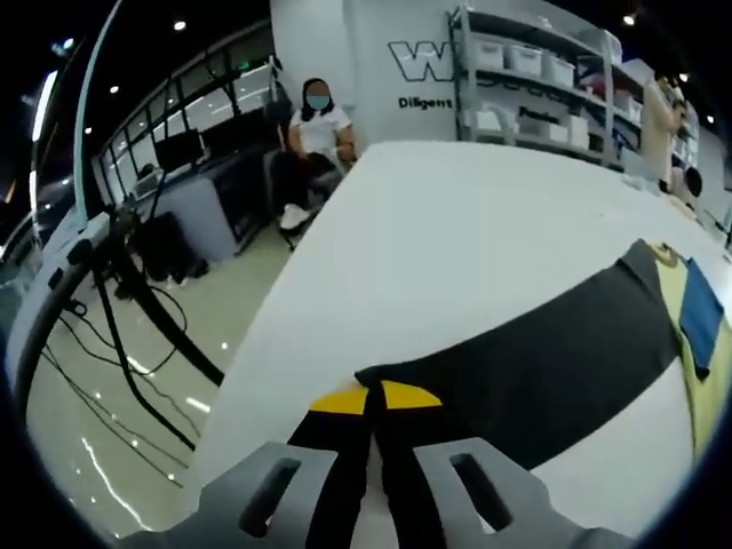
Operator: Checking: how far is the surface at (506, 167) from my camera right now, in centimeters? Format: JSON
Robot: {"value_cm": 46.9}
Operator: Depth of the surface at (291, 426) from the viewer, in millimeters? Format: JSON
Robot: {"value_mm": 116}
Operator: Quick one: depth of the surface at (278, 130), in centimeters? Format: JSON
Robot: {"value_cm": 181.1}
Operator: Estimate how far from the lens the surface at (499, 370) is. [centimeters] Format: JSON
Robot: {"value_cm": 12.1}
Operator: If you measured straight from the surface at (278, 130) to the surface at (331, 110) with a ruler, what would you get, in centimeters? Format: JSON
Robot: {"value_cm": 59.7}
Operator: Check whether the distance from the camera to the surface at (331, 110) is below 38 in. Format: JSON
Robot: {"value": false}
